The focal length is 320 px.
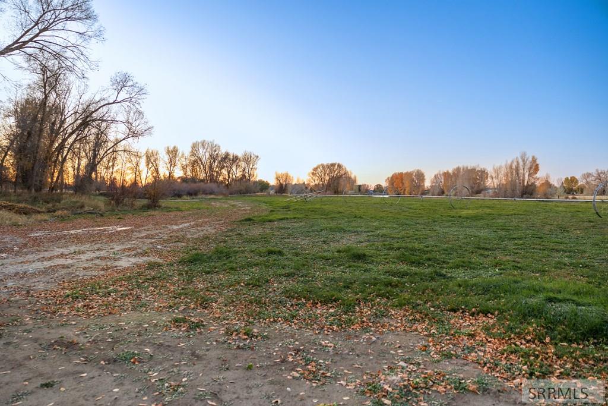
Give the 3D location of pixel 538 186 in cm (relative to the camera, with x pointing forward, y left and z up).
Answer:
(5409, -3941, 270)

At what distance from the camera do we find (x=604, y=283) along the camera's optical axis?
7.02 metres

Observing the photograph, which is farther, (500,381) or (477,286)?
(477,286)

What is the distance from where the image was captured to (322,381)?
3.94 meters

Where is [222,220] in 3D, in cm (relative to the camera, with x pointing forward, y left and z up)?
(2159, 544, -120)

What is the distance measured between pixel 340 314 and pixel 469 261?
5.08 metres

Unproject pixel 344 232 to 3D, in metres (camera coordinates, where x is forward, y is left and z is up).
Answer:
(15.35, -1.94, -1.39)

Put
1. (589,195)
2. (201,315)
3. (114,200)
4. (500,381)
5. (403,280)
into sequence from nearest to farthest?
(500,381) < (201,315) < (403,280) < (114,200) < (589,195)

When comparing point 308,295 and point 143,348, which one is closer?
point 143,348

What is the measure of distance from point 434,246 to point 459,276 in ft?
11.3

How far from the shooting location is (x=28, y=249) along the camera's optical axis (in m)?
11.9

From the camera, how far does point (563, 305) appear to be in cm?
553

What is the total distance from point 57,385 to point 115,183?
2971 centimetres

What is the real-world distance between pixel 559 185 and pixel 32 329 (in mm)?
68066

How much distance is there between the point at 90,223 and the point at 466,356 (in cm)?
2165

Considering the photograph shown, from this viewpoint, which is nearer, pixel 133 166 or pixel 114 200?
pixel 114 200

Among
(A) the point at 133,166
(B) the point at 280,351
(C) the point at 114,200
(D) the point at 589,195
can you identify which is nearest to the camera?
(B) the point at 280,351

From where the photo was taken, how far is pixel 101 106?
34.8m

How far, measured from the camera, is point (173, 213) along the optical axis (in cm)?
2766

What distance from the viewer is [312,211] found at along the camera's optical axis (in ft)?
84.1

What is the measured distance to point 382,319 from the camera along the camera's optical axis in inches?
228

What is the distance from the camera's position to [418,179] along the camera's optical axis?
7338 centimetres

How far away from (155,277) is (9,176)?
31.6 m
